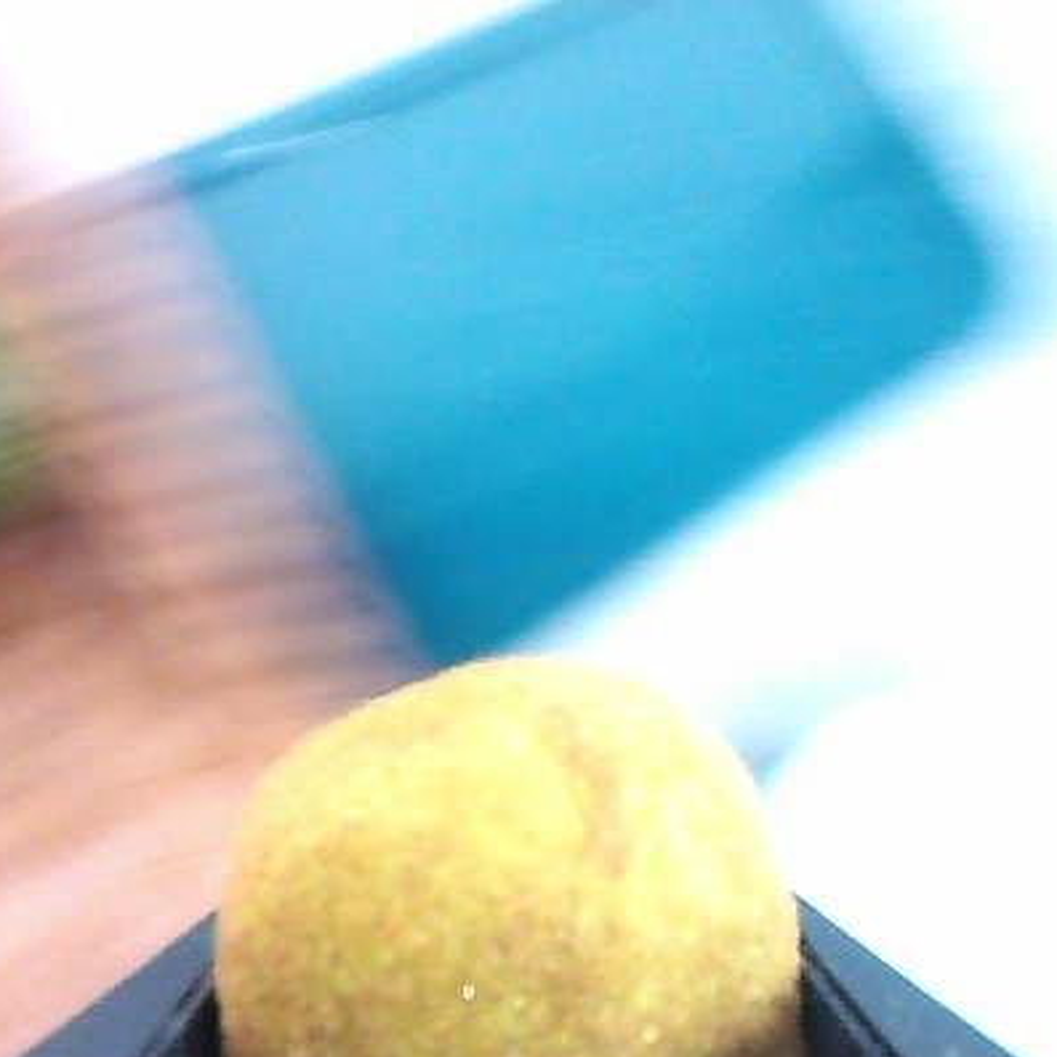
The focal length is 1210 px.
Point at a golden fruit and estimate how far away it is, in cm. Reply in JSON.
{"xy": [515, 959], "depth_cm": 8.5}
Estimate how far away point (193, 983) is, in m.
0.103
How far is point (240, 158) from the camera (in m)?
0.328
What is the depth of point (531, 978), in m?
0.085
